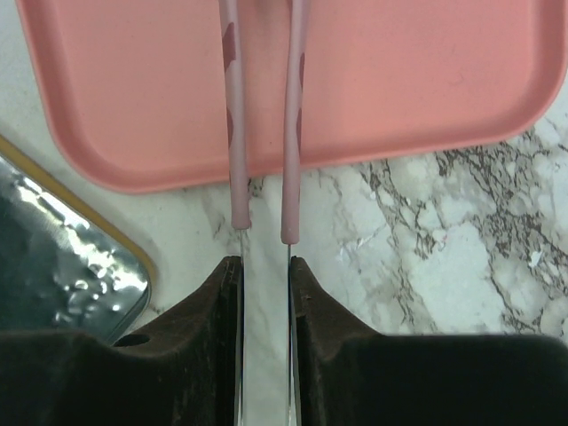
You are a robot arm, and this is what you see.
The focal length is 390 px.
[INFO] the point at (65, 103) z-depth: 6.5 inches
[INFO] the point at (482, 328) or the point at (532, 18) nearer camera: The point at (532, 18)
[INFO] camera depth of the point at (268, 291): 7.5 inches
[INFO] the point at (556, 125) range from camera: 7.2 inches
[INFO] the point at (173, 34) depth estimate: 6.5 inches
[INFO] the point at (532, 18) to the point at (556, 125) straight line: 2.0 inches
